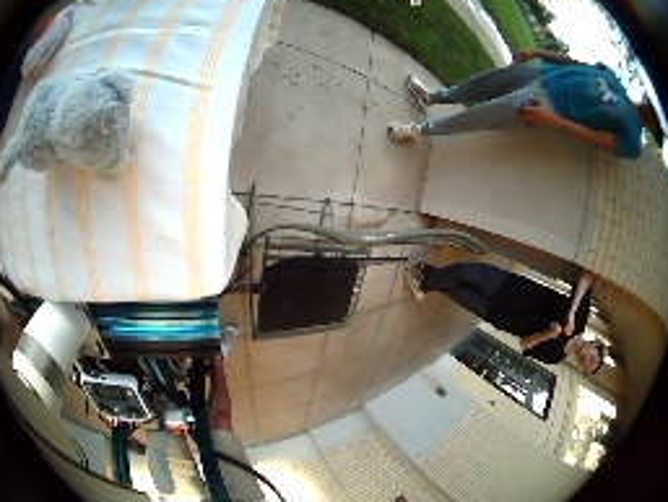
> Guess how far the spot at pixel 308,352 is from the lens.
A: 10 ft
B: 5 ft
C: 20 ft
B: 5 ft
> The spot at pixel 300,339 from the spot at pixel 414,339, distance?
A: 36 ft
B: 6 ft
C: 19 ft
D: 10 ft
B: 6 ft
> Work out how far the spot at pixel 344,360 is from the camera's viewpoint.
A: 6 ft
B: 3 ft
A: 6 ft
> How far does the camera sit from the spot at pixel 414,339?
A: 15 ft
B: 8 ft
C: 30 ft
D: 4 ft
B: 8 ft
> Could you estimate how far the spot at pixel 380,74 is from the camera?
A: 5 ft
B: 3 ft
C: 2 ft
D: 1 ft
B: 3 ft
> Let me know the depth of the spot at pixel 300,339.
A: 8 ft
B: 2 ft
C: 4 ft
C: 4 ft
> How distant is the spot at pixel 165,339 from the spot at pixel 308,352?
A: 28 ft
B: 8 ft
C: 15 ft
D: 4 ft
D: 4 ft
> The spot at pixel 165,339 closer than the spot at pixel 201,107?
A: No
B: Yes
A: No
